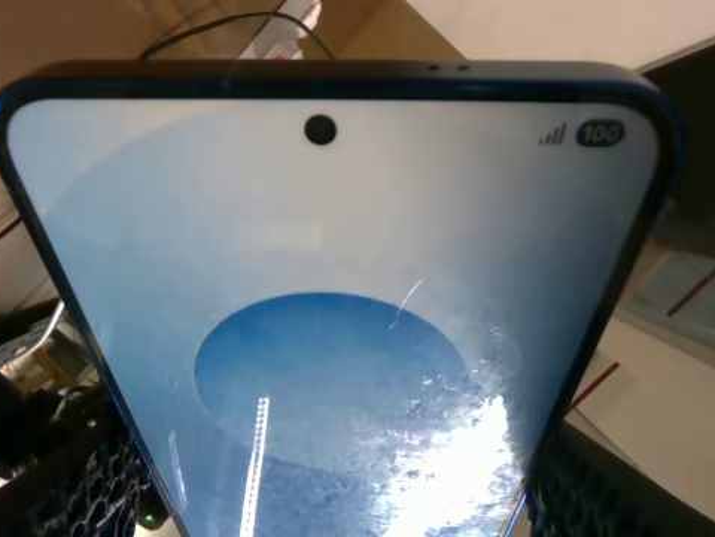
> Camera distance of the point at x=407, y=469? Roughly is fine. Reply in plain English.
The point at x=407, y=469 has a depth from the camera of 82mm.
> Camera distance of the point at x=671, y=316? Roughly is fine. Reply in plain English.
The point at x=671, y=316 has a depth from the camera of 2884mm.
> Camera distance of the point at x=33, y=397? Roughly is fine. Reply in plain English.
The point at x=33, y=397 has a depth from the camera of 477mm.
